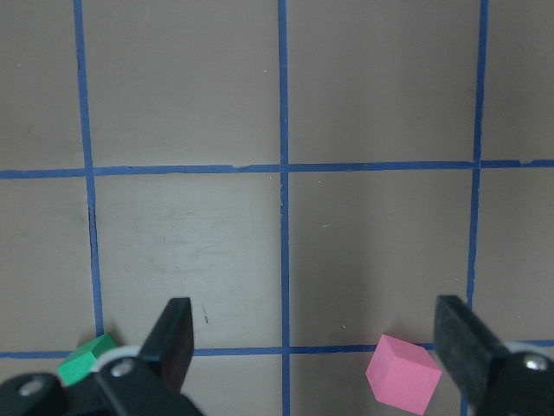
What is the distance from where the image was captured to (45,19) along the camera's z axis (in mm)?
471

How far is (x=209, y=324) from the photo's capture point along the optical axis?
52.1cm

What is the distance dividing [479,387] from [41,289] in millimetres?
543

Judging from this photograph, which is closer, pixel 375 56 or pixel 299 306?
pixel 375 56

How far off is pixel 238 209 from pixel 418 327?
279 mm

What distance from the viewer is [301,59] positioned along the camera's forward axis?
483 mm

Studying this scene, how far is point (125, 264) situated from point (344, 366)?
31.1 cm

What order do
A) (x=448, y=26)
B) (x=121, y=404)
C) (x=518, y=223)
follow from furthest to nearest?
1. (x=518, y=223)
2. (x=448, y=26)
3. (x=121, y=404)

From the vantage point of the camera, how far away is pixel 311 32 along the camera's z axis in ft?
1.571

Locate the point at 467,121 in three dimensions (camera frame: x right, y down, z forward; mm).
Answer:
(224, -104, 496)

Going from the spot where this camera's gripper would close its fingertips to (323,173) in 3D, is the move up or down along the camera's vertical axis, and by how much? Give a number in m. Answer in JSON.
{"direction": "up", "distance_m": 0.079}

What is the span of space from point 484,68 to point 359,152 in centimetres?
18.0

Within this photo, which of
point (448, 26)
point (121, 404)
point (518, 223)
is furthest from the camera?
point (518, 223)

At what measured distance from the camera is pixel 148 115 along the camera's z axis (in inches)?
19.19

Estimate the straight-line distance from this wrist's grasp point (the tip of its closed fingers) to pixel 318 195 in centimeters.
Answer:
35.0

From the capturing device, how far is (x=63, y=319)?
51.7 cm

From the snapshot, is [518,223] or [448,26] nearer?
[448,26]

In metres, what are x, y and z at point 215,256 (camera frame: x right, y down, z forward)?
(-0.087, 0.062, 0.510)

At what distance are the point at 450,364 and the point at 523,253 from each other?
46.2cm

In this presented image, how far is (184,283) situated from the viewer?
514 mm

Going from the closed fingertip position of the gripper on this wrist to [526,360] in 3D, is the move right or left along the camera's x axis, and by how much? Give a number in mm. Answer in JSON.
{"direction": "right", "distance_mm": 49}

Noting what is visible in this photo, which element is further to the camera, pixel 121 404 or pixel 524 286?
pixel 524 286

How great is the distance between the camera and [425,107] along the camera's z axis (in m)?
0.493

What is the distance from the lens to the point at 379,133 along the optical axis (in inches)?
19.50

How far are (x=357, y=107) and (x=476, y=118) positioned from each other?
0.147m

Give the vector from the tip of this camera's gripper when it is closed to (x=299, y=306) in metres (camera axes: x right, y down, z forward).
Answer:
(0.009, 0.089, 0.361)

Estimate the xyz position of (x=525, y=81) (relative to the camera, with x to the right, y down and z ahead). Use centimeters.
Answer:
(29.4, -15.3, 49.1)
